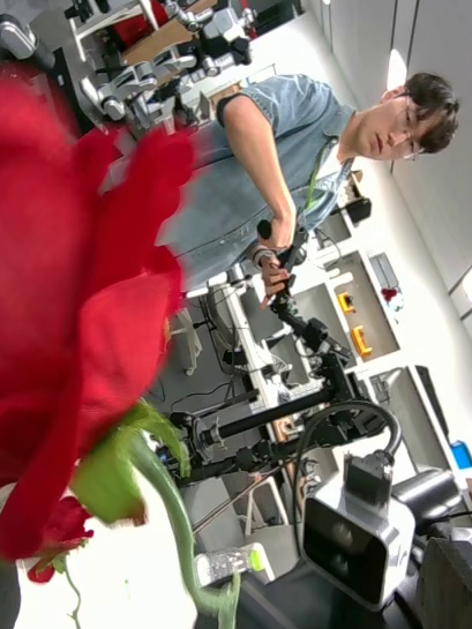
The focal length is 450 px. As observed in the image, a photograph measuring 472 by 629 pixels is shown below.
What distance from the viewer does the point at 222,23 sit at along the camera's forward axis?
335.8 cm

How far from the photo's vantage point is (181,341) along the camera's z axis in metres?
3.798

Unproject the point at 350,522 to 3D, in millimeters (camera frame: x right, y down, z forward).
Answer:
(48, 87, 187)

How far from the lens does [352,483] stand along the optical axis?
19.7 cm

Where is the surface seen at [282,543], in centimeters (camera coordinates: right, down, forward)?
(19.1, 94.8, 184.4)

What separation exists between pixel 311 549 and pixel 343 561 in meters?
0.018

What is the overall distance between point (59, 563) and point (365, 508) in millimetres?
506

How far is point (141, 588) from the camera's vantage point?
658mm

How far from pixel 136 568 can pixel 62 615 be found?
14.1 centimetres

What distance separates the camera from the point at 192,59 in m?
3.476

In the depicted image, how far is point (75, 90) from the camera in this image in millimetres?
3234

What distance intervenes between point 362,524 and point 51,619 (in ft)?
1.707

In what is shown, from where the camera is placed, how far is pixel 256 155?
3.275 feet

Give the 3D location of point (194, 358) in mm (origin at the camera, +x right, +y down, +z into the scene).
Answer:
(-352, 371, 3805)

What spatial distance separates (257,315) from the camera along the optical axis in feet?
10.062

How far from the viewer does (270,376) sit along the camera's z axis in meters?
2.958

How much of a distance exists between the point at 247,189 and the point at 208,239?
0.530ft
